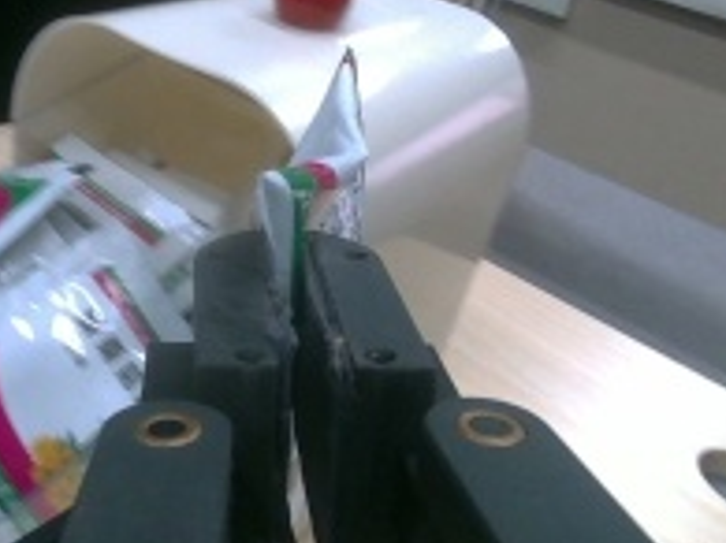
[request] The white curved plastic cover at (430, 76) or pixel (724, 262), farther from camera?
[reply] Pixel (724, 262) sits farther back.
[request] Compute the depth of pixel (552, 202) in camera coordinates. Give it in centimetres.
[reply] Its depth is about 233.6 centimetres.
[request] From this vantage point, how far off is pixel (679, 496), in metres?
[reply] 0.453 metres from the camera.
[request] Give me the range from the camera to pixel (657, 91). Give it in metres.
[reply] Pixel (657, 91) sits about 1.646 metres away.
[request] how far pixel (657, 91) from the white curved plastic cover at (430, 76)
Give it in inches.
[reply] Approximately 59.0 inches.
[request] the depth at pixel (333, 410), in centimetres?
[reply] Roughly 7.9 centimetres from the viewpoint.
